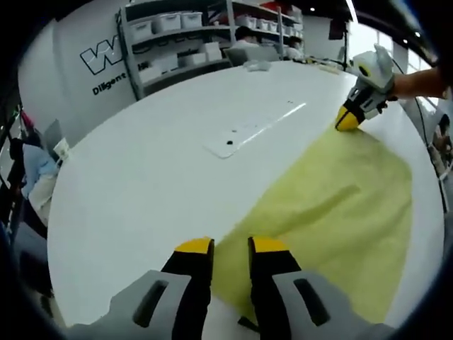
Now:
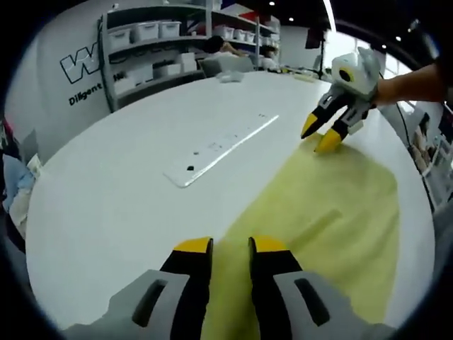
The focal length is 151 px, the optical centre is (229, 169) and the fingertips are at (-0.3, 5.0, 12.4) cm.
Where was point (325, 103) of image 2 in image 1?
[353, 96]
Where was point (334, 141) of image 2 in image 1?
[351, 123]
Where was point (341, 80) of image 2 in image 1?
[361, 74]
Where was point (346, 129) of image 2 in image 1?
[363, 114]
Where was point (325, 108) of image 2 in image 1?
[352, 100]
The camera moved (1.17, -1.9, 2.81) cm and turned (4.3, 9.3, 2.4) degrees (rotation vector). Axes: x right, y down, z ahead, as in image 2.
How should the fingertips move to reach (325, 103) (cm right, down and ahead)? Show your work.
In image 1: (353, 96)
Lens distortion: too large to triangulate
Depth ≈ 20.1 cm
Right of the camera ≈ 16.6 cm
Down from the camera ≈ -11.3 cm
Offset = (right, down, depth) - fingertips = (16.6, -11.3, 20.1) - (-0.3, 5.0, 12.4) = (16.9, -16.3, 7.7) cm
Would closing now pinch that exact spot? no
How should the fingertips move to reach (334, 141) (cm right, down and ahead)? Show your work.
In image 1: (351, 123)
Lens distortion: too large to triangulate
Depth ≈ 18.5 cm
Right of the camera ≈ 16.0 cm
Down from the camera ≈ -4.3 cm
Offset = (right, down, depth) - fingertips = (16.0, -4.3, 18.5) - (-0.3, 5.0, 12.4) = (16.3, -9.3, 6.1) cm
Would closing now pinch that exact spot? no
